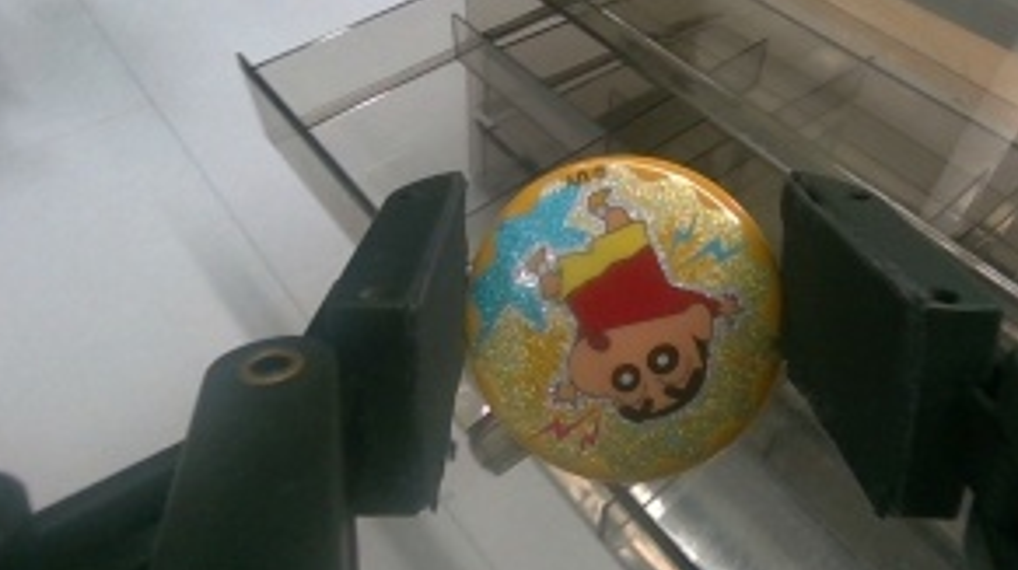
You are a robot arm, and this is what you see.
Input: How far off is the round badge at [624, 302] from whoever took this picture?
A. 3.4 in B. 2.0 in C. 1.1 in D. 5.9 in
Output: A
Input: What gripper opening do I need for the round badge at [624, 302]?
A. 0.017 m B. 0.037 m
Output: B
